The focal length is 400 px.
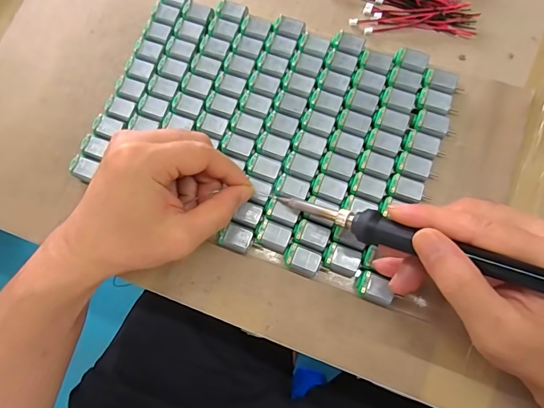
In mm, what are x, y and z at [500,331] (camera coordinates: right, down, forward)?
(118, 66, 206)

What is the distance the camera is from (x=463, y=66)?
0.34 m

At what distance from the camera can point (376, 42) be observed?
350 millimetres

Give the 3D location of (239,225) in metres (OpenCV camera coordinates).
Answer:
(-0.025, 0.016, 0.305)

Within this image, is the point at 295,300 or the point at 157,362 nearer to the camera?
the point at 295,300

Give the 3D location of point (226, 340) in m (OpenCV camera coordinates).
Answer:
(-0.047, 0.141, 0.413)

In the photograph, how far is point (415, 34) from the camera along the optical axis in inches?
13.72

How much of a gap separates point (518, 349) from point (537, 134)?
0.19m

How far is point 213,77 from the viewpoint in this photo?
33.8 cm

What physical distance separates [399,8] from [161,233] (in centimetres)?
28.3

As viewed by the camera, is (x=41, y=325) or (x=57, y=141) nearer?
(x=41, y=325)

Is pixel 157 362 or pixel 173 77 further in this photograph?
pixel 157 362

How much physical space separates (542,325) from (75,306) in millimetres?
284

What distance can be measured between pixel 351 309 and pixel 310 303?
30 millimetres

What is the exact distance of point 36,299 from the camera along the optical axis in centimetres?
25.4

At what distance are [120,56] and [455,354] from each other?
0.37m

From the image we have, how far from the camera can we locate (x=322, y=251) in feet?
0.97

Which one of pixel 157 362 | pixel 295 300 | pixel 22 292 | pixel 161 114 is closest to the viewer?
pixel 22 292

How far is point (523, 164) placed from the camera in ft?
1.03

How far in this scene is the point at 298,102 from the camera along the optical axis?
12.81 inches

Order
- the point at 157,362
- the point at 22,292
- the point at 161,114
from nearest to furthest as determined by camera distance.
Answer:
the point at 22,292 < the point at 161,114 < the point at 157,362

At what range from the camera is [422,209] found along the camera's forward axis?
0.23 meters

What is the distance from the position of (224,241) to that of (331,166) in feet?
0.33
